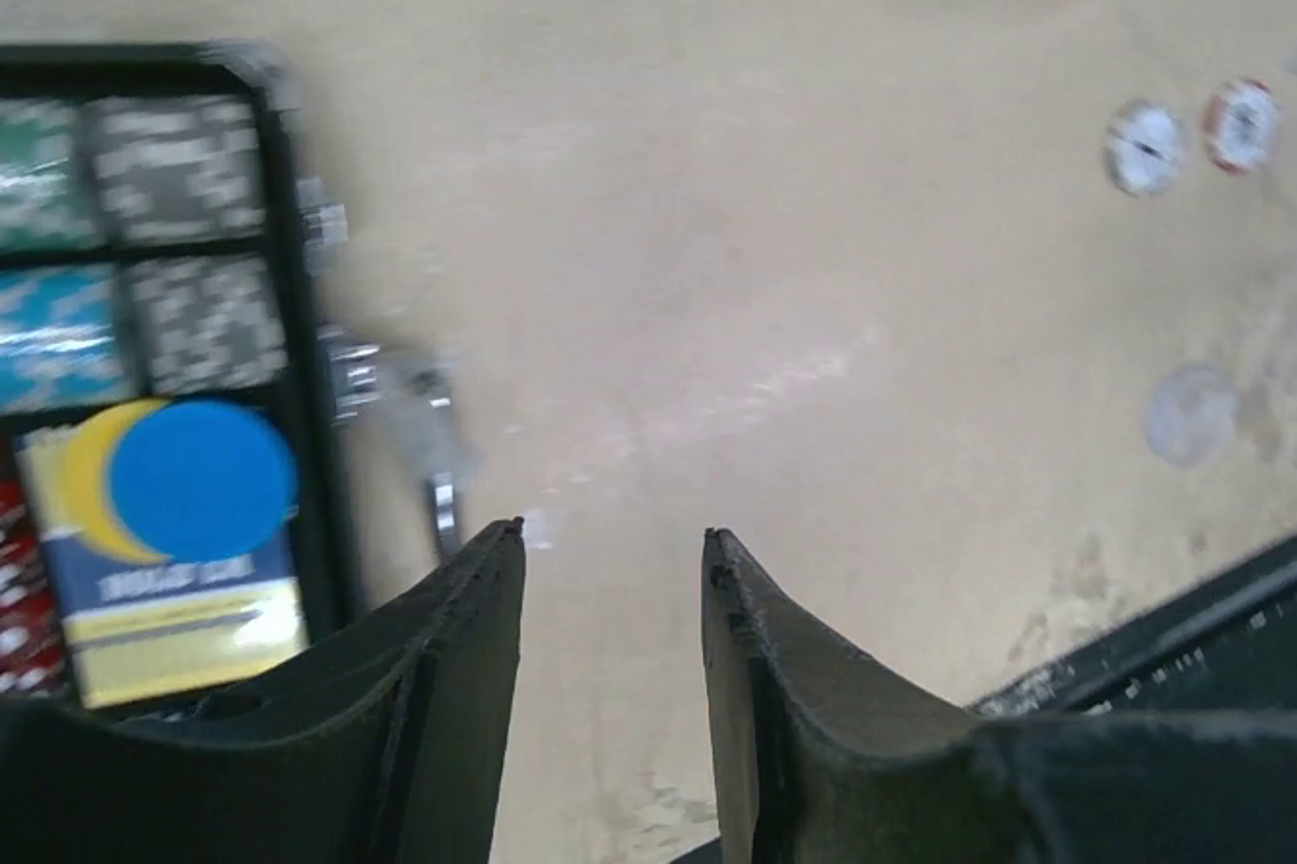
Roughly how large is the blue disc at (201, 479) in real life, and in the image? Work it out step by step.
Actual size ≈ 4.8 cm
Edge pixels: (201, 400), (201, 560)
Apparent size = 560 - 400 = 160 px
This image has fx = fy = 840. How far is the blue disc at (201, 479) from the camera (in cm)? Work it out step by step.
Distance from the camera = focal length * actual size / apparent size = 840 * 4.8 / 160 = 25.2 cm
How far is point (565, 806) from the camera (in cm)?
35.6
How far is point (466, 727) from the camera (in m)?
0.100
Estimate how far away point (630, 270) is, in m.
0.311
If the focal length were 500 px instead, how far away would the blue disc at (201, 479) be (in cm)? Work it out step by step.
Distance from the camera = focal length * actual size / apparent size = 500 * 4.8 / 160 = 15.0 cm
